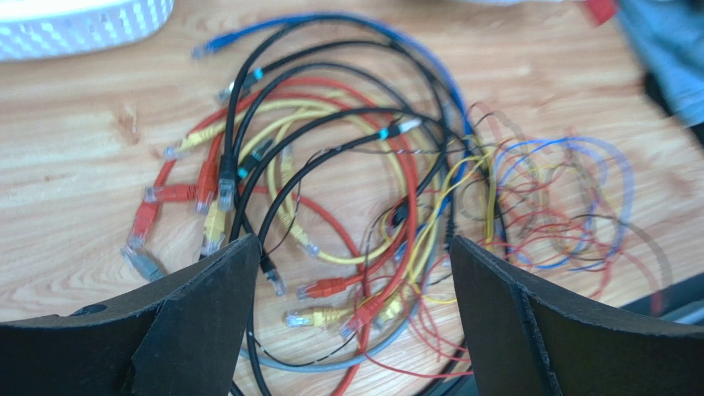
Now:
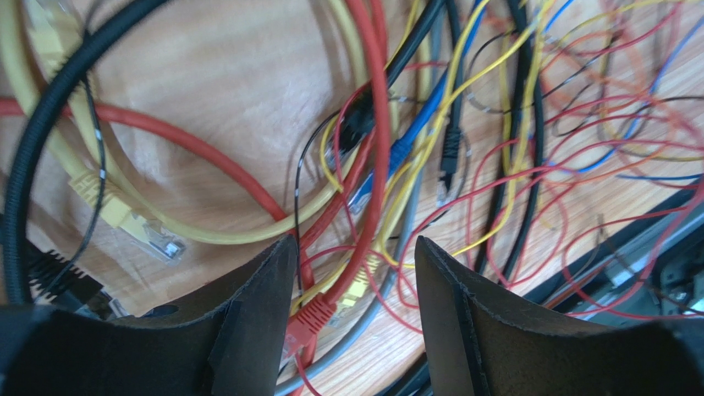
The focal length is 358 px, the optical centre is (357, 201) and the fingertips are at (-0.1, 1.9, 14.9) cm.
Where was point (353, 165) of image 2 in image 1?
[398, 234]
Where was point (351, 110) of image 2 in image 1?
[398, 206]
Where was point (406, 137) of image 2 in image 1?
[425, 225]
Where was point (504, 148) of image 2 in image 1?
[487, 242]
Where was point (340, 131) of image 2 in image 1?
[393, 216]
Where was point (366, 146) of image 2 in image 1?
[405, 225]
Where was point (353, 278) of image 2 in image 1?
[394, 297]
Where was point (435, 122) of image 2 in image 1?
[439, 220]
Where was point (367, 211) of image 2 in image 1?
[403, 259]
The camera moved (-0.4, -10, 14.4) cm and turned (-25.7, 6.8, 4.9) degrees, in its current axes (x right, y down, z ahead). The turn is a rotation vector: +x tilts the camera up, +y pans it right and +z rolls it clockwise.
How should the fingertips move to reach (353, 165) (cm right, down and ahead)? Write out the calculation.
Match in image 1: (398, 234)
Lens distortion: small
With the camera's turn undone = (398, 234) rotated by (25.7, -6.8, -4.9) degrees = (351, 66)
Shift in y = 66 − 165 = -99 px
Pixels from centre = 66 − 201 = -135 px
Depth = (focal length × move down − pixels from centre × move ahead) / shift = (358 × (-10) − (-135) × 14.4) / (-99) = (-3580 − (-1944)) / (-99) = -1636 / (-99) = 16.5 cm
Right of the camera = (x − centre x) × depth / focal length = (353 − 357) × 16.5 / 358 = -0.2 cm
Down from the camera = (y − centre y) × depth / focal length = (165 − 201) × 16.5 / 358 = -1.7 cm
Offset = (right, down, depth) − fingertips = (-0.2, -1.7, 16.5) − (-0.1, 1.9, 14.9) = (-0.1, -3.6, 1.6) cm
Would the fingertips close on that exact spot? no
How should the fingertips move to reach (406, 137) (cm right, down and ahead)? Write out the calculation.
Match in image 1: (425, 225)
Lens distortion: small
With the camera's turn undone = (425, 225) rotated by (25.7, -6.8, -4.9) degrees = (379, 54)
Shift in y = 54 − 137 = -83 px
Pixels from centre = 54 − 201 = -147 px
Depth = (focal length × move down − pixels from centre × move ahead) / shift = (358 × (-10) − (-147) × 14.4) / (-83) = (-3580 − (-2116.8)) / (-83) = -1463.2 / (-83) = 17.6 cm
Right of the camera = (x − centre x) × depth / focal length = (406 − 357) × 17.6 / 358 = 2.4 cm
Down from the camera = (y − centre y) × depth / focal length = (137 − 201) × 17.6 / 358 = -3.1 cm
Offset = (right, down, depth) − fingertips = (2.4, -3.1, 17.6) − (-0.1, 1.9, 14.9) = (2.5, -5.0, 2.7) cm
Would the fingertips close on that exact spot? no
